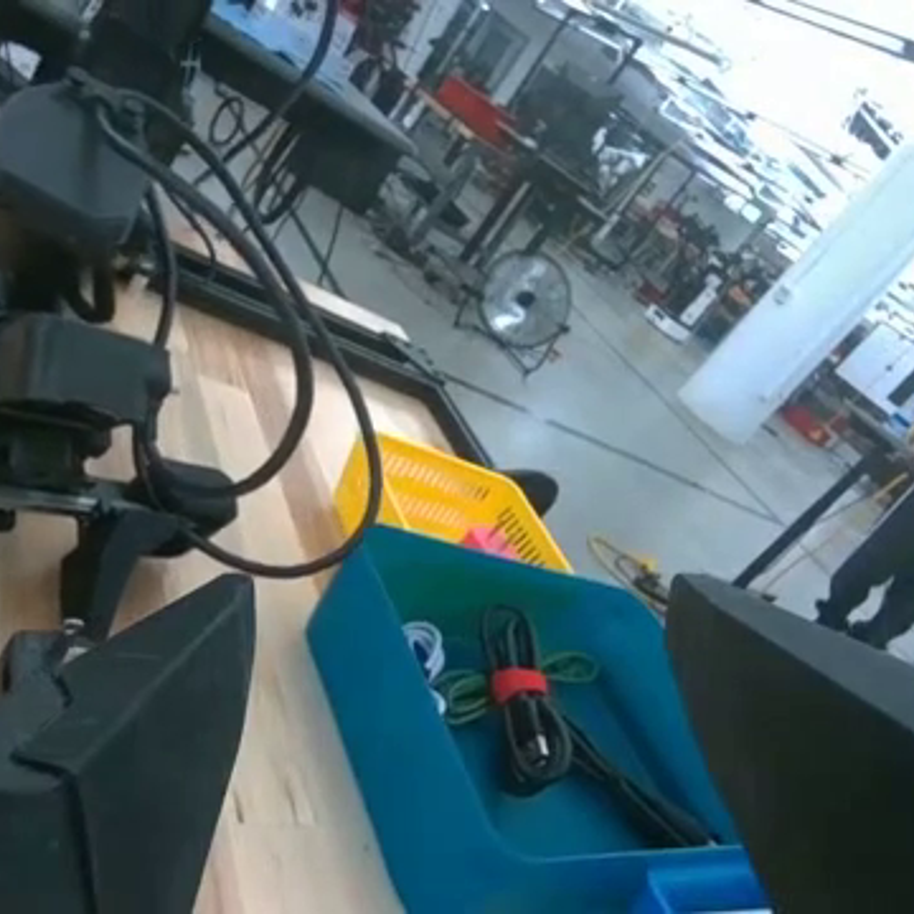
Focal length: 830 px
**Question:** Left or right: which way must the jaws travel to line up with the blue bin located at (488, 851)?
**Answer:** right

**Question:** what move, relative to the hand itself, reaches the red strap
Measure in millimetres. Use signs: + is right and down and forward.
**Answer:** [61, 218, 290]

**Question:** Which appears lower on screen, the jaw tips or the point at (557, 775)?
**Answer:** the point at (557, 775)

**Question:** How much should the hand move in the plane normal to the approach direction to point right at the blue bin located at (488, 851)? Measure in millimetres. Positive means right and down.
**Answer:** [28, 193]

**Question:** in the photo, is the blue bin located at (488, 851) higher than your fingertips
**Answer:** no

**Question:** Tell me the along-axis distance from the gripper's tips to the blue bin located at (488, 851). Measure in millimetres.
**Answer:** 146

